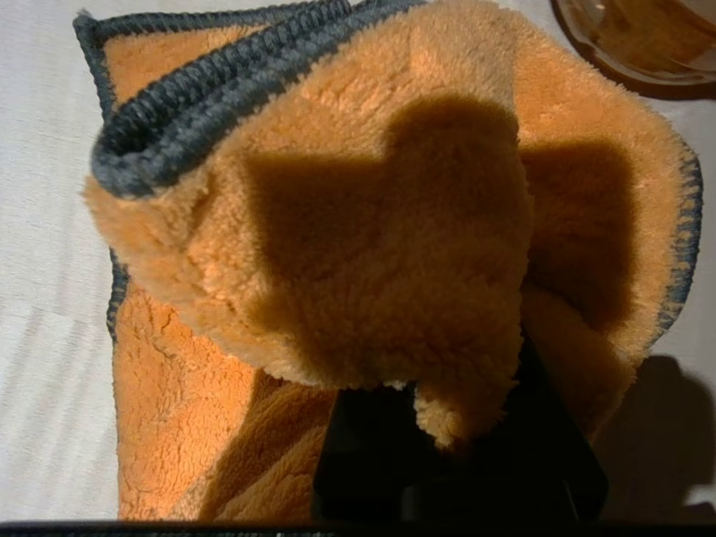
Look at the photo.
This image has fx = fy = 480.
- the point at (x=1, y=286) camera depth (cm): 13.9
- the point at (x=662, y=64)/the point at (x=39, y=198) closer to camera: point at (x=662, y=64)
- the point at (x=691, y=497) distance from lens (cm): 13.2
- range the point at (x=73, y=505) to the point at (x=65, y=359) (cm): 4.3
- the point at (x=662, y=64) to the point at (x=691, y=497) dist (cm): 12.0
- farther from lens, the point at (x=73, y=505) or the point at (x=693, y=111): point at (x=73, y=505)
- the point at (x=65, y=359) camera distance (cm): 14.0
- 3D distance between the point at (x=39, y=198) and the point at (x=1, y=286) (cm): 2.7
